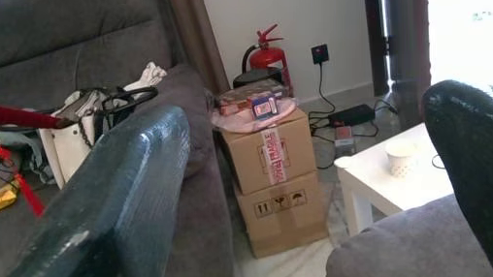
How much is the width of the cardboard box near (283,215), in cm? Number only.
23.8
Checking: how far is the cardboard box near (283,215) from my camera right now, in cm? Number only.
114.0
